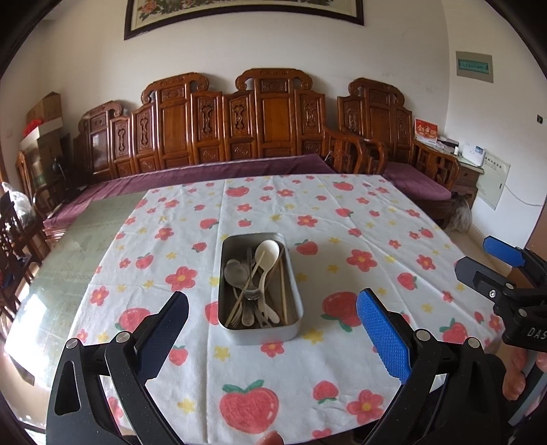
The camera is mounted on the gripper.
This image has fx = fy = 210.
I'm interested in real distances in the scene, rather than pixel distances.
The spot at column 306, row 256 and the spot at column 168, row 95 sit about 143 centimetres from each other.
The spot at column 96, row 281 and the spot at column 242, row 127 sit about 123 centimetres from each other.
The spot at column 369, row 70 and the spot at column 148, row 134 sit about 171 centimetres from each other.
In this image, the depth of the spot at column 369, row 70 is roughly 113 centimetres.
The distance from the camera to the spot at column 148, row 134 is 119 centimetres.
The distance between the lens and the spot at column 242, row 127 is 126 centimetres.
